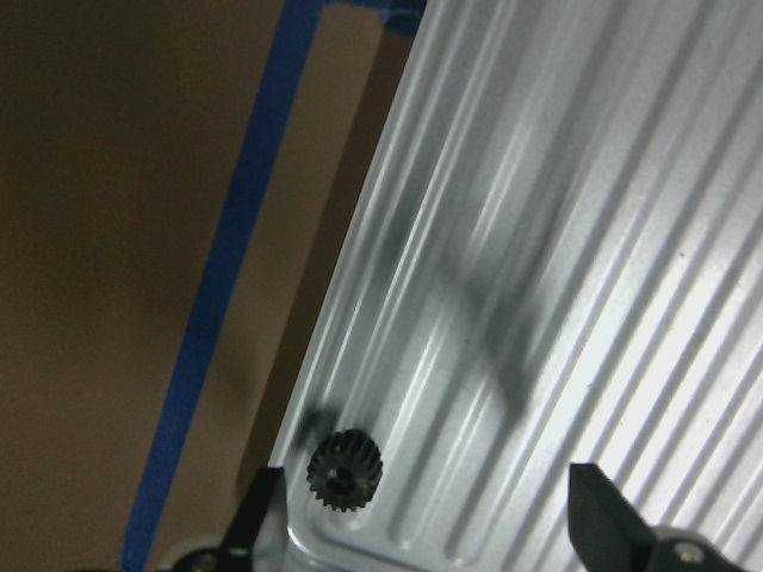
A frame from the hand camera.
Where does the small black bearing gear sit laterally compared with the fingertips? Measure in cm. Reply in plain English. Lining my fingers up with the small black bearing gear takes a sideways move of 2.3 cm left.
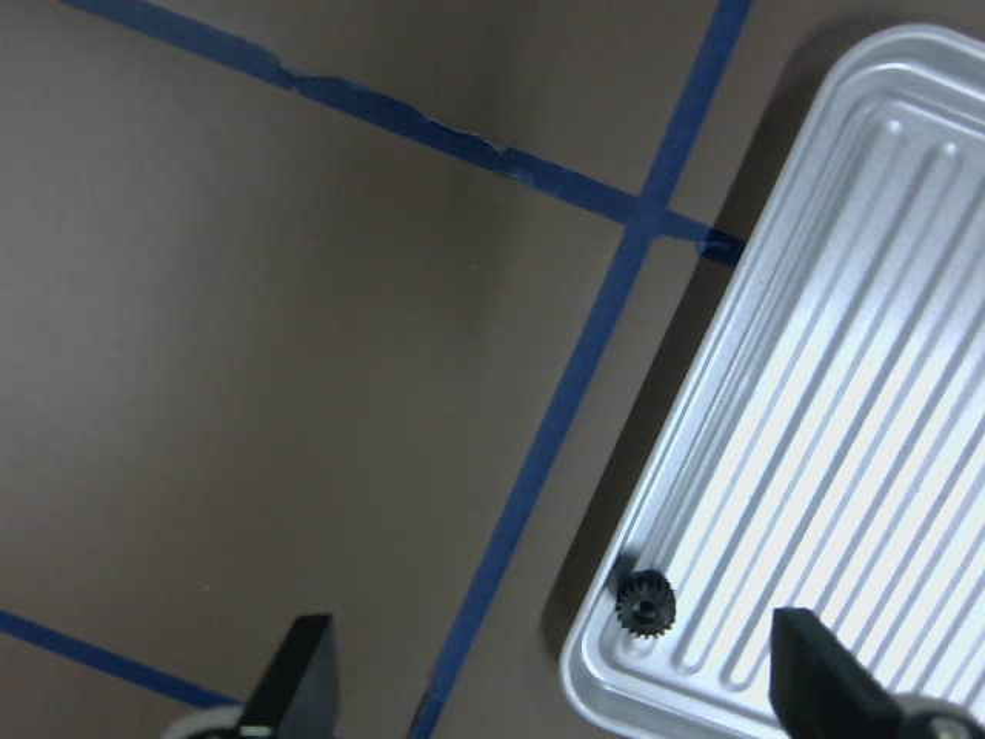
Where does the small black bearing gear sit laterally compared with the fingertips? Measure in cm. Reply in plain English. Lining my fingers up with the small black bearing gear takes a sideways move of 4.0 cm right.
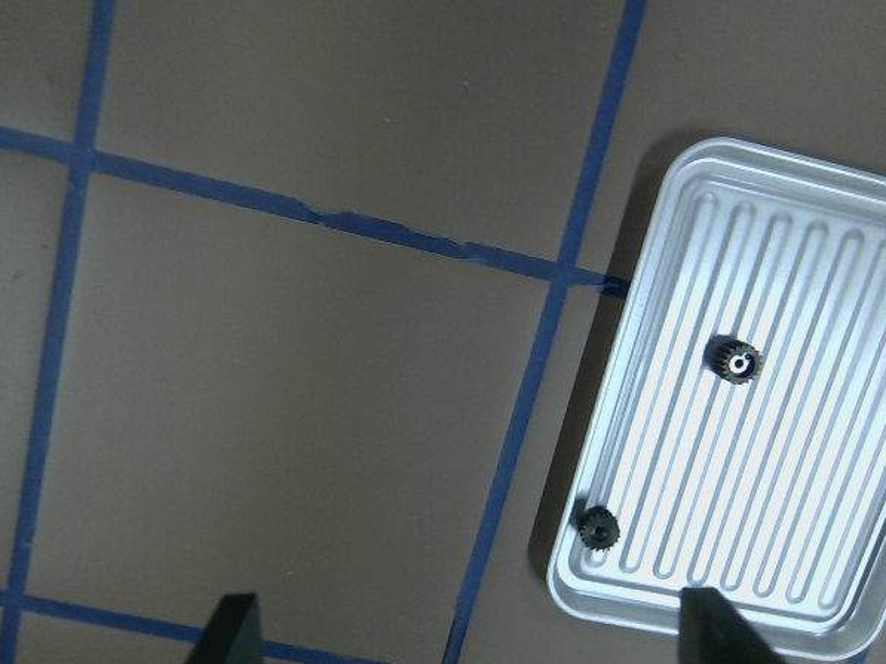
Where does the small black bearing gear @ (597, 526) sit laterally compared with the fingertips? Measure in cm. Reply in plain English. Lining my fingers up with the small black bearing gear @ (597, 526) takes a sideways move of 8.4 cm right.
